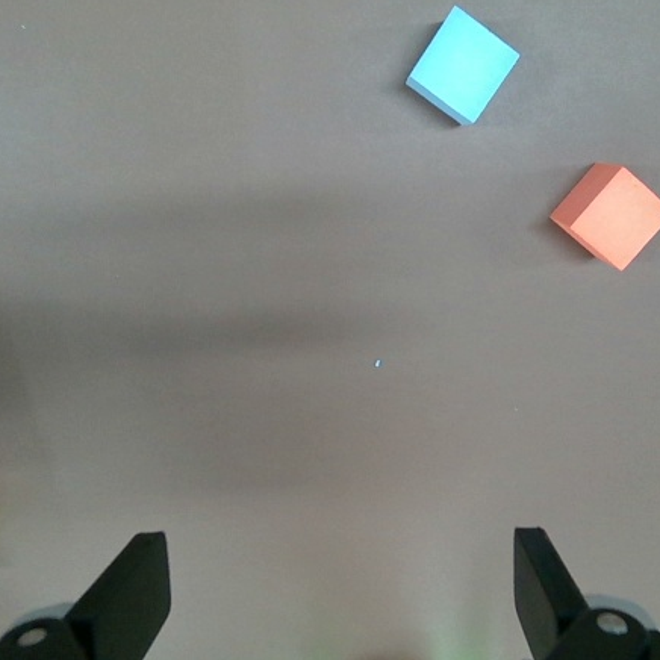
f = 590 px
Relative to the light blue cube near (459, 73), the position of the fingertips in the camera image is lower.
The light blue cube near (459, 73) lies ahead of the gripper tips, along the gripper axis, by 12 inches.
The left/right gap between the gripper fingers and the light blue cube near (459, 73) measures 3 inches right.
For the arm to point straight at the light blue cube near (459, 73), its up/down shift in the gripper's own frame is 8 inches up.
